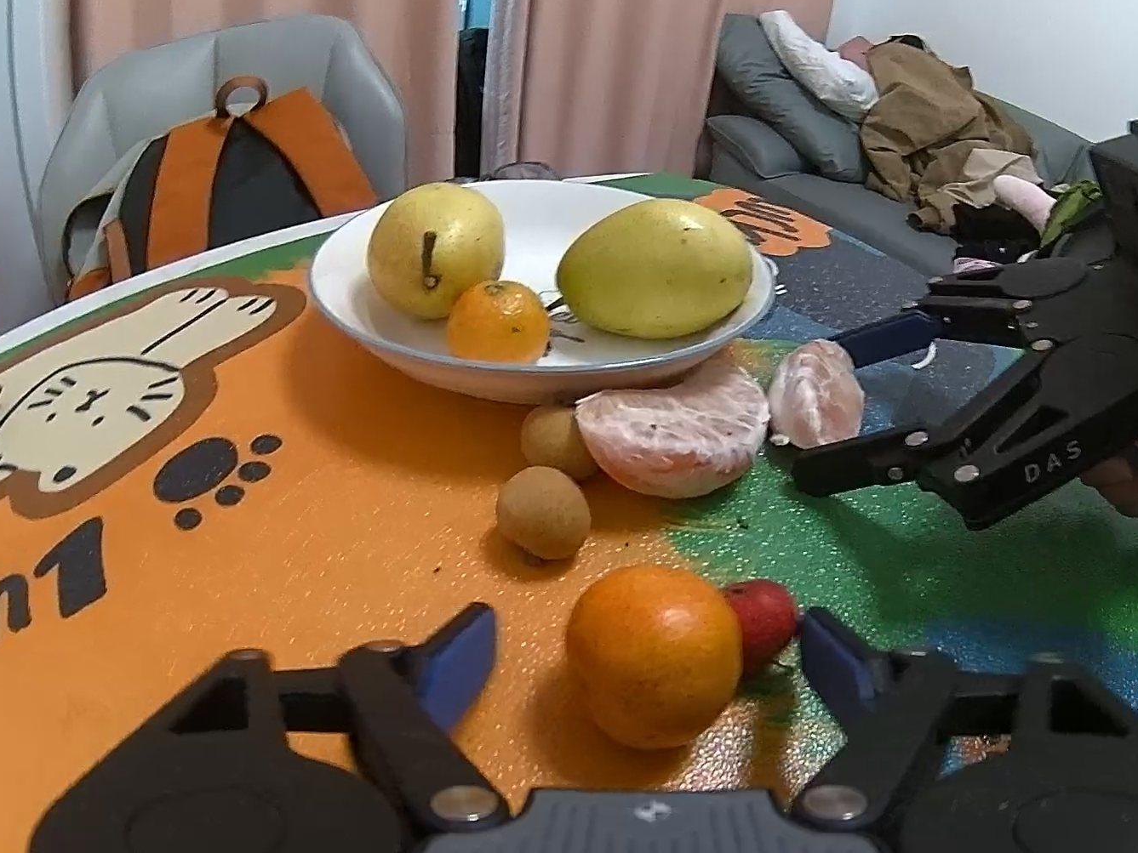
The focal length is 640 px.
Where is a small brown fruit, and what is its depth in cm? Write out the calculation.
Location: (540, 508)
Endpoints: (502, 486), (586, 537)
Size in the image = √((586 − 502)² + (537 − 486)²) = 98 px
Actual size ≈ 2.8 cm
Depth = focal length × actual size ÷ size in the image = 640 × 2.8 ÷ 98 = 18.3 cm
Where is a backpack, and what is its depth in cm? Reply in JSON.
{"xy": [224, 179], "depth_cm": 48.7}
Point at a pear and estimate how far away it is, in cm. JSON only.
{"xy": [437, 240], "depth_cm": 22.1}
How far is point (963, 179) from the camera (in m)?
1.665
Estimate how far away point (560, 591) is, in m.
0.178
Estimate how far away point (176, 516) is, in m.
0.171
